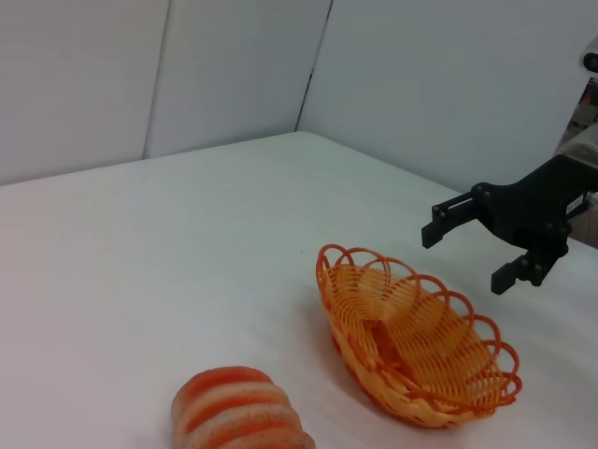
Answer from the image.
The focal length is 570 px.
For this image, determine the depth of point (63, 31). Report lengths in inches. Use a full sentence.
From where the picture was taken, point (63, 31) is about 18 in away.

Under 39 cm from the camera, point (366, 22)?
nope

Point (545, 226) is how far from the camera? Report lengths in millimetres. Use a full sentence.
Point (545, 226) sits 429 mm from the camera.

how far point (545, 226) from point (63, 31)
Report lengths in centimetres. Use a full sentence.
The straight-line distance between point (545, 226) and point (63, 31) is 41 cm.

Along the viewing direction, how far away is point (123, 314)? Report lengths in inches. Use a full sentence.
Point (123, 314) is at a depth of 14 in.

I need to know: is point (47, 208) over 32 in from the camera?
nope

